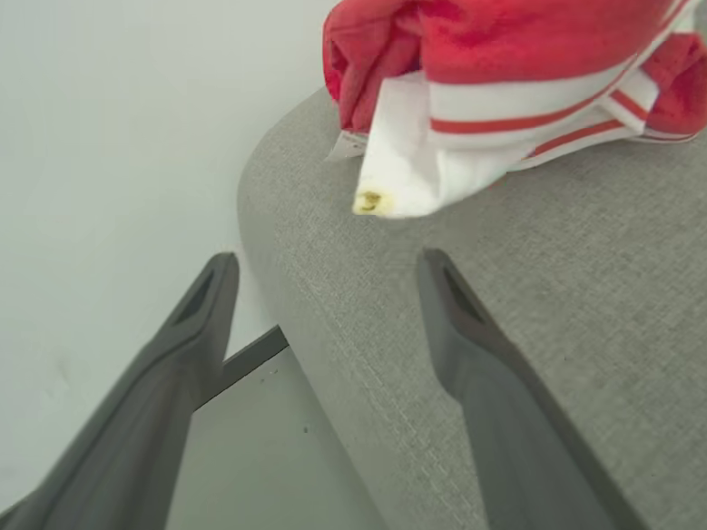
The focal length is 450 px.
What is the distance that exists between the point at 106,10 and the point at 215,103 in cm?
11.4

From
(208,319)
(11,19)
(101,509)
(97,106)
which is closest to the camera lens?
(101,509)

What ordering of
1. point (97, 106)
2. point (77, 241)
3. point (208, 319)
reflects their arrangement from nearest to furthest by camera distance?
1. point (208, 319)
2. point (97, 106)
3. point (77, 241)

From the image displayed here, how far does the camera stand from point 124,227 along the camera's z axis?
43.2 cm

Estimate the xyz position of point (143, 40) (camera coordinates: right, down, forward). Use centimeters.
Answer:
(-16.8, -18.1, 33.5)

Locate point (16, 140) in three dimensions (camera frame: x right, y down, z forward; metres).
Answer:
(-0.277, -0.103, 0.334)

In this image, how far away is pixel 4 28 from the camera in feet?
0.935

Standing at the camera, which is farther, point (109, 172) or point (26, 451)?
point (26, 451)

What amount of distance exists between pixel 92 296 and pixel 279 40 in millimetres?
323

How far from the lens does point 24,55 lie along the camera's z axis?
0.301m

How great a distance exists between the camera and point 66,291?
433 mm

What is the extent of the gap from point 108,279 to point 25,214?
10.6 cm

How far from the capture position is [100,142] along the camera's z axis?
0.368 m

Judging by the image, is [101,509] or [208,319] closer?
[101,509]

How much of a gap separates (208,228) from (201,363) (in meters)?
0.427

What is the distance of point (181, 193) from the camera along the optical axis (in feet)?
1.441

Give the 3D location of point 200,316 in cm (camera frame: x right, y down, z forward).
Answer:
(-2.8, 0.9, 8.1)

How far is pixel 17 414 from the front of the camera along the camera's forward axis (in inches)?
17.77

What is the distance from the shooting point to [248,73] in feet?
1.293

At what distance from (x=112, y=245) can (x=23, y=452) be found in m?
0.264

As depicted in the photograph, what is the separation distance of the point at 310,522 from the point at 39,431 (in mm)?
317

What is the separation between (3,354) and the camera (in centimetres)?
42.3

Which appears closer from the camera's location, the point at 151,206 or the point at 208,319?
the point at 208,319
